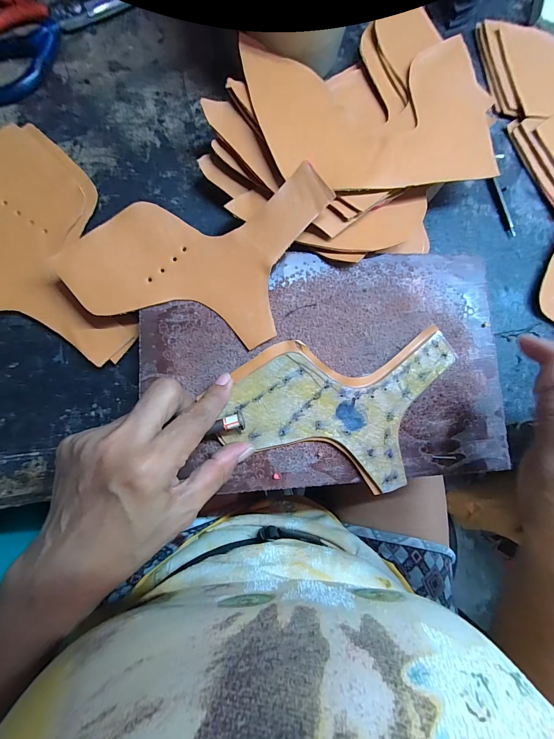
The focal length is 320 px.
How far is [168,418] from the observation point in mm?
187

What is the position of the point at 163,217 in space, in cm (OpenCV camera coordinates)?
(-8.2, -11.0, 23.1)

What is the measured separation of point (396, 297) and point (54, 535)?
0.894 ft

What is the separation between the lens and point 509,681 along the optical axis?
141mm

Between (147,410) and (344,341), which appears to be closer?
(147,410)

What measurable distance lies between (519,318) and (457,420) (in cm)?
12.9

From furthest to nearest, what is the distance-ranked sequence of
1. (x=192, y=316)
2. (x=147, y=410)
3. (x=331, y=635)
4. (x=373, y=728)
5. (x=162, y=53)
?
(x=162, y=53) → (x=192, y=316) → (x=147, y=410) → (x=331, y=635) → (x=373, y=728)

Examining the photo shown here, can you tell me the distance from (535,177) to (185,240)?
346mm

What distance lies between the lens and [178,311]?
235 millimetres

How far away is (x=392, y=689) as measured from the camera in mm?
127

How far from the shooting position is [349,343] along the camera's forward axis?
249mm

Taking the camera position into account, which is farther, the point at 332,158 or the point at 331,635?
the point at 332,158

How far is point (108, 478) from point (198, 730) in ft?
0.338

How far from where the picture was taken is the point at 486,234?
305mm

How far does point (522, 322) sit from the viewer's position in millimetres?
298

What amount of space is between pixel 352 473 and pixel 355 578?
7.5 centimetres

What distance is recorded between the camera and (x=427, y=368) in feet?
0.808

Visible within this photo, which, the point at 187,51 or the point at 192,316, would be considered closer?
the point at 192,316

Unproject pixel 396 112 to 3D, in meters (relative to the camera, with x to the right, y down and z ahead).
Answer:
(0.103, -0.222, 0.276)

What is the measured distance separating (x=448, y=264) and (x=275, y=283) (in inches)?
5.82

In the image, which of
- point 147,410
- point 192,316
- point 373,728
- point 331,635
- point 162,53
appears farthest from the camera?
point 162,53

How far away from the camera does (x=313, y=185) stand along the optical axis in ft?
0.739

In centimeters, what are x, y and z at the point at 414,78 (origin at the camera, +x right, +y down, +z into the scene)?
(12.0, -25.3, 27.8)
